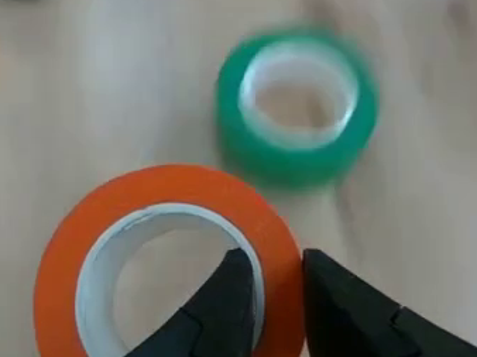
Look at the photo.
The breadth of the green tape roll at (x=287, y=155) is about 6.0 centimeters.
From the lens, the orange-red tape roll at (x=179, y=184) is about 11.0 centimeters away.
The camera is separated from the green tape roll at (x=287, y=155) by 16.3 centimeters.
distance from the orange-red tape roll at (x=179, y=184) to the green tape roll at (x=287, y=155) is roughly 6.2 centimeters
